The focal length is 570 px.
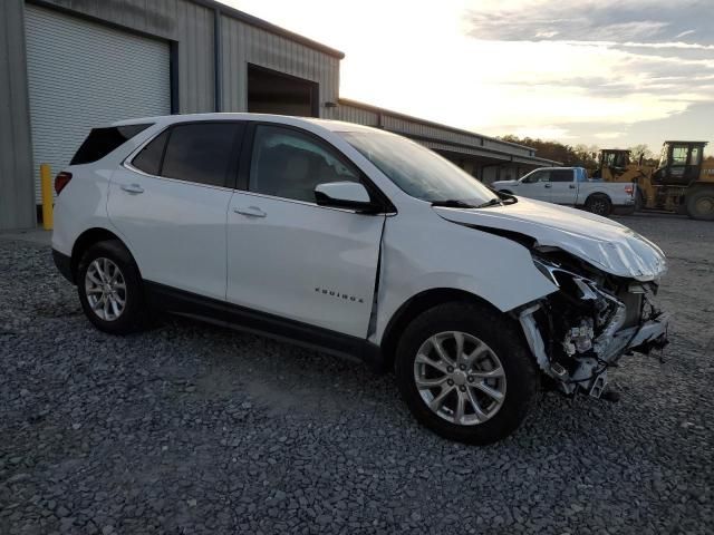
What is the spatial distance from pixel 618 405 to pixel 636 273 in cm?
105

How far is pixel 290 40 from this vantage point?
54.7 feet

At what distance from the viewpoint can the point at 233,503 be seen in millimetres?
2537

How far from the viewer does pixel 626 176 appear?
2467cm

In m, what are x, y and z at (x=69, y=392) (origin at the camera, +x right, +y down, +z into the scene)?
(-1.81, 0.79, 3.58)

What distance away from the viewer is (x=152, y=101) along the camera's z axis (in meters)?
13.3

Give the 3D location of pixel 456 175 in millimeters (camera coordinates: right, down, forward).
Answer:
(732, -675, 4156)

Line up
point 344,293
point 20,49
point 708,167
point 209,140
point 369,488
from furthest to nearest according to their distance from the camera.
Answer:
point 708,167 > point 20,49 > point 209,140 > point 344,293 > point 369,488

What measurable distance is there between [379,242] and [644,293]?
5.51 ft

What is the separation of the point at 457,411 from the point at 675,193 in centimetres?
2478

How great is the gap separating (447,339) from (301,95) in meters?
18.5

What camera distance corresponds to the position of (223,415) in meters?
3.37

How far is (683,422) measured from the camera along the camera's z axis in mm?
3451

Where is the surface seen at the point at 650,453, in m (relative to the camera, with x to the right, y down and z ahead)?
(1.60, 1.01, 3.09)

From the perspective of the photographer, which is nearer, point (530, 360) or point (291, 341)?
point (530, 360)

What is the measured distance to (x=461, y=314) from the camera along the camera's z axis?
3004 mm

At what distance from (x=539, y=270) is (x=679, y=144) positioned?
24.7 m

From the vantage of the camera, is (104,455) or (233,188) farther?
(233,188)

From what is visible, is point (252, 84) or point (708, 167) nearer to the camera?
point (252, 84)

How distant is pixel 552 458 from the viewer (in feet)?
9.87

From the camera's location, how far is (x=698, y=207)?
22656 millimetres

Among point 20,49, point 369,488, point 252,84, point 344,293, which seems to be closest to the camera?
point 369,488

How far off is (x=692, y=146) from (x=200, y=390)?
25.4 meters
